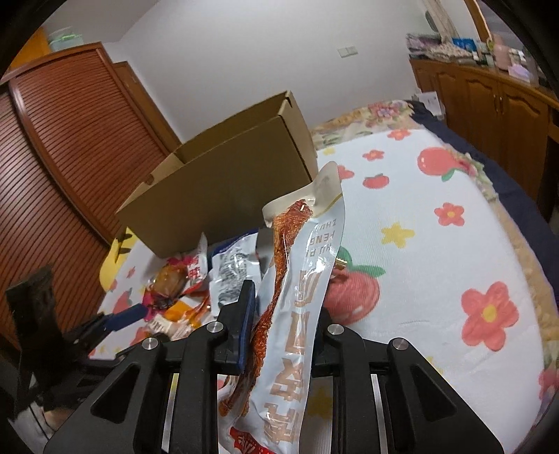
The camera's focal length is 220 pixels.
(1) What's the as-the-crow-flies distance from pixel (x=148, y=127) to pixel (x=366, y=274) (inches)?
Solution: Around 55.3 in
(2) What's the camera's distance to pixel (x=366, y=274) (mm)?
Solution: Around 166 mm
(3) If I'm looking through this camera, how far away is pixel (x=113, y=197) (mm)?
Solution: Around 801 mm
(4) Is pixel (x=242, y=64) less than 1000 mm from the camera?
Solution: No
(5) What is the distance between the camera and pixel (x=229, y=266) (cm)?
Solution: Around 20.2 cm
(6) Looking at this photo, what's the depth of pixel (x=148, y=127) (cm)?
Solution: Around 105.5 cm
